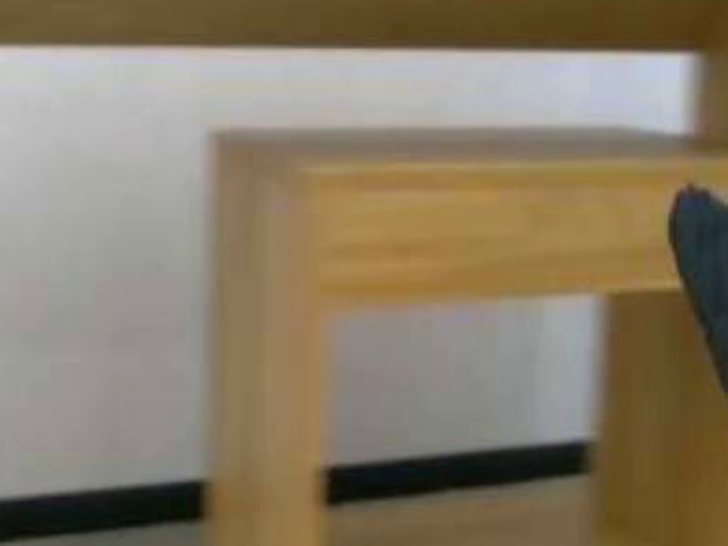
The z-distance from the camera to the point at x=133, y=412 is 130 cm.
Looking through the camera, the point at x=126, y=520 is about 131 cm away.
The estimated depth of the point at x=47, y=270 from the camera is 124 cm.
